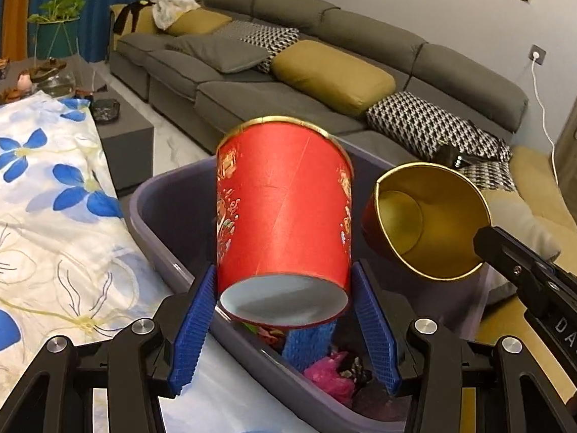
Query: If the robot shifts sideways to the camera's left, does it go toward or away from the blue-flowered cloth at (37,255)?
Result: toward
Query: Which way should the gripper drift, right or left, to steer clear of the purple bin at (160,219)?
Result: right
